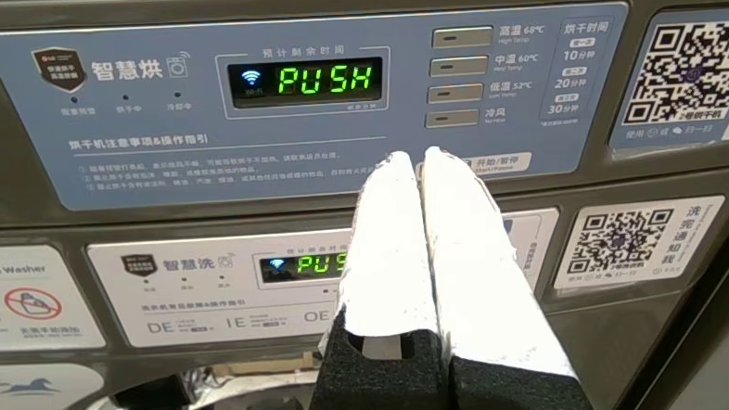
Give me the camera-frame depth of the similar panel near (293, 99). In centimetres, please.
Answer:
28.6 centimetres.
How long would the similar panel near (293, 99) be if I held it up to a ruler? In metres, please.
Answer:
0.279 metres.
